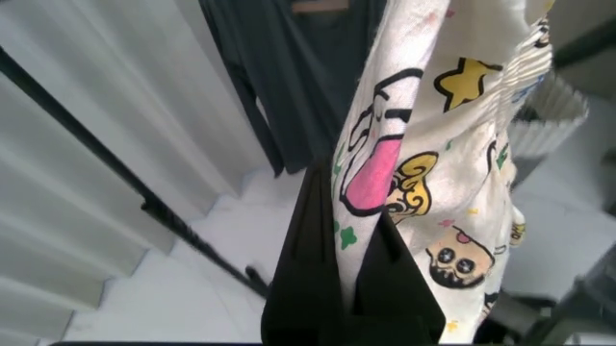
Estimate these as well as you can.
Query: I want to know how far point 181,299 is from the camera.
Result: 130.4 cm
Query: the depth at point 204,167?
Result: 139.9 cm
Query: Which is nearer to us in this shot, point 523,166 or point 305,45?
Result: point 305,45
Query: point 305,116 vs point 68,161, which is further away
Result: point 68,161
